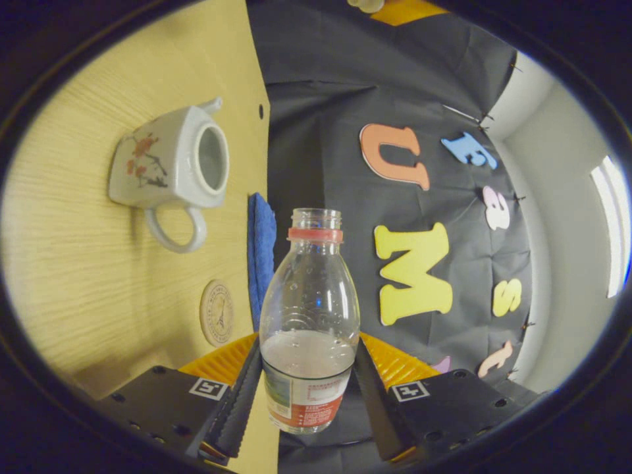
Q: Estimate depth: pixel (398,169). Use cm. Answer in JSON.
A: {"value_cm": 72.8}
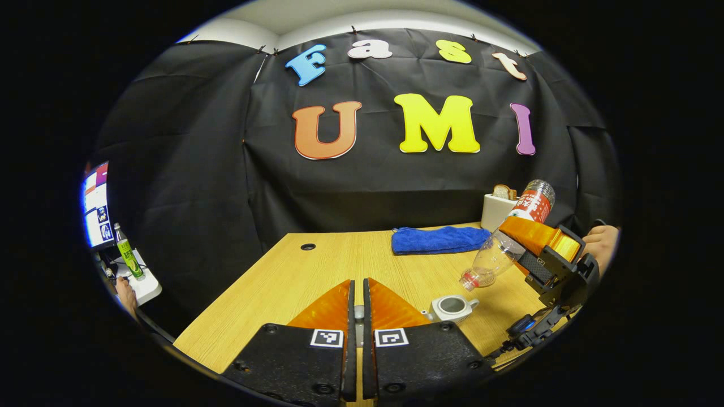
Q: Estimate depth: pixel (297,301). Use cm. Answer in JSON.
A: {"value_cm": 30.6}
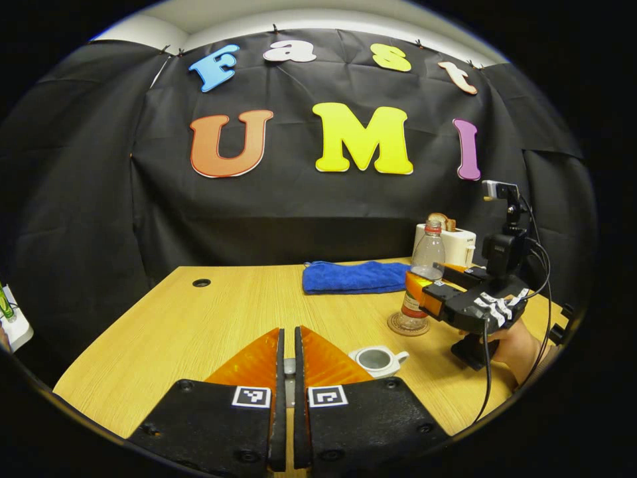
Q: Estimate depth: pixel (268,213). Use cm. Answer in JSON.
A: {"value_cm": 65.4}
